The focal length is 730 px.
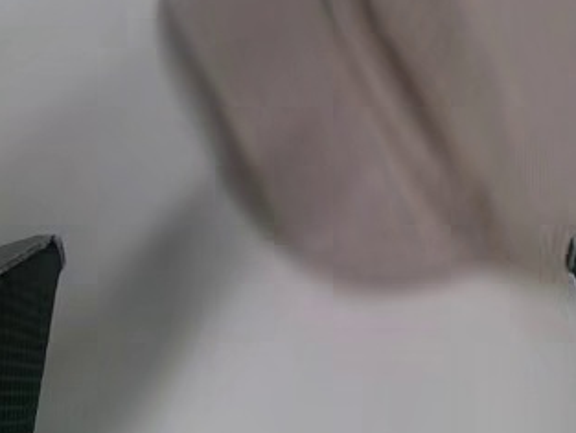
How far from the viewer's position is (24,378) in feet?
0.280

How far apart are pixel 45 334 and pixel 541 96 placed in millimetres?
208

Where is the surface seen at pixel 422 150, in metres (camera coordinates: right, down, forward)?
(0.049, -0.025, 0.274)

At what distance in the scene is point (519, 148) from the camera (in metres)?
0.259

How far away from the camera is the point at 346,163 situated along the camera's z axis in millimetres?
276

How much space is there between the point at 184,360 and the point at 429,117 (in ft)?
0.396

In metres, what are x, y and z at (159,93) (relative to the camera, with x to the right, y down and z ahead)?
(-0.048, -0.046, 0.264)

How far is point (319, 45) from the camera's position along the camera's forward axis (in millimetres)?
286

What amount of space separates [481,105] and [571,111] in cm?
3.1

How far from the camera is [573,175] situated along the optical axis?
26.4cm

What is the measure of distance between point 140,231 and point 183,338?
0.122 feet

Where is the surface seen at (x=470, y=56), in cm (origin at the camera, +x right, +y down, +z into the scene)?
(6.1, -5.4, 25.1)

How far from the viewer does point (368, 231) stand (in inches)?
10.92

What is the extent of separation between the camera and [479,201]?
0.275m

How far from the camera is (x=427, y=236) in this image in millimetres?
284

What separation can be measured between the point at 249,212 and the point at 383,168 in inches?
2.13

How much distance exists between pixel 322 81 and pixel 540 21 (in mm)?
78

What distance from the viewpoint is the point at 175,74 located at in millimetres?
273
